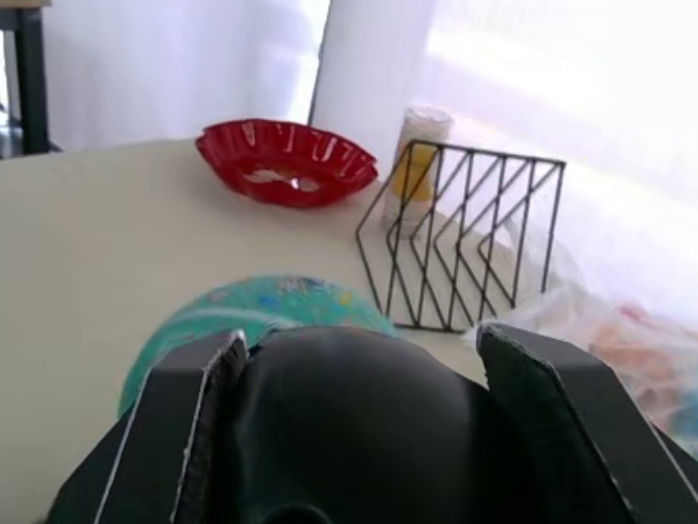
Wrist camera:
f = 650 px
- Work out how far the spot at (697, 23) is from the camera's viewpoint. Measure in cm.
- Around 73.2 centimeters.
- The spot at (605, 140) is less than 160 centimeters from camera, true? Answer yes or no.
- Yes.
- What's the z-distance of the spot at (498, 335) from the camera, in cm?
- Around 8.4 centimeters.
- Estimate how far from the lens the spot at (280, 523) is. Measure in cm.
- Around 6.3 centimeters.
- Find the distance between the spot at (644, 22) and the camera. Measure in cm.
- Around 76.8 centimeters.
- How far from the camera would you say the spot at (575, 94) is, in cm?
- Around 83.9 centimeters.
- Judging from the image, how far is the spot at (498, 335) from the spot at (644, 22), in cm?
- Around 80.1 centimeters.
